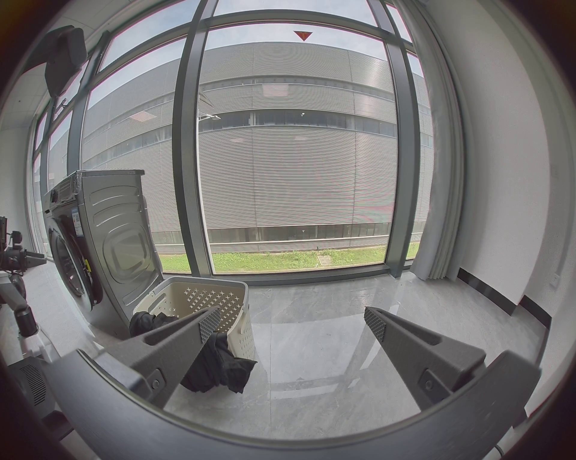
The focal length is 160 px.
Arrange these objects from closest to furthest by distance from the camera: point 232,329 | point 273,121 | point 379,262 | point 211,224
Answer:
point 232,329 → point 273,121 → point 211,224 → point 379,262

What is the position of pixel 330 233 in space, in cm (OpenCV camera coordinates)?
(29.4, 2.3, 108.3)

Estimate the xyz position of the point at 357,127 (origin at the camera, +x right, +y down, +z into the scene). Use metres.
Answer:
(0.460, -0.685, 0.875)

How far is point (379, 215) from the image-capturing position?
107.7cm

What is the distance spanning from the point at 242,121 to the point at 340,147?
2.081 feet

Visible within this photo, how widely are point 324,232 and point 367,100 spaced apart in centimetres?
99.9

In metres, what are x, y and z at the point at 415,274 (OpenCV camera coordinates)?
(1.005, 0.355, 1.005)

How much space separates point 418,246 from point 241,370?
153.6cm

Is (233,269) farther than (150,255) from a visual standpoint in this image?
Yes

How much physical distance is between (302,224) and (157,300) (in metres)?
0.894

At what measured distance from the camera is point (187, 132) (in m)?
0.726

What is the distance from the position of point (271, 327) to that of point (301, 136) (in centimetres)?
110.8

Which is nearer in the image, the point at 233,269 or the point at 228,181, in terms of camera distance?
the point at 228,181

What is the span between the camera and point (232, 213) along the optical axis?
0.985 metres

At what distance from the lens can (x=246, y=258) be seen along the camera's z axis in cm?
109.0

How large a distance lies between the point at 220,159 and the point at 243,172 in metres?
0.172

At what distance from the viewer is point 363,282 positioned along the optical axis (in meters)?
1.056

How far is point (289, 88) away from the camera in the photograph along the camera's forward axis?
2.507 feet

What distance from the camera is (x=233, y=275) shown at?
1113 mm

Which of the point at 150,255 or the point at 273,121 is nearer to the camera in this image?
the point at 150,255

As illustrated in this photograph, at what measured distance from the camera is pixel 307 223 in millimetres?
1049

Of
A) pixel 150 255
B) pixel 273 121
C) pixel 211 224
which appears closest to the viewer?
pixel 150 255

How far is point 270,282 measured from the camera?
1.072m
